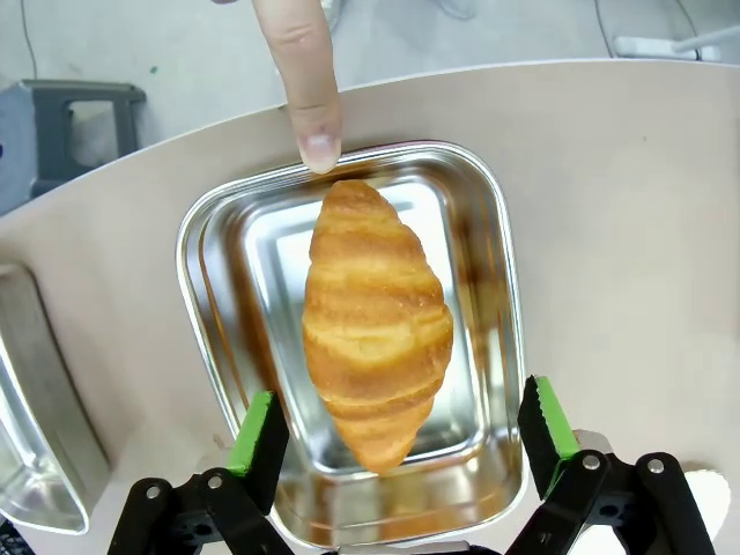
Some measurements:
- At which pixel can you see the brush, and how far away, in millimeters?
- I can't find the brush in this picture.
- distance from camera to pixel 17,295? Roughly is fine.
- 175 mm
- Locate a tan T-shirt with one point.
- I don't see any tan T-shirt in this image.
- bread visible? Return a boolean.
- true
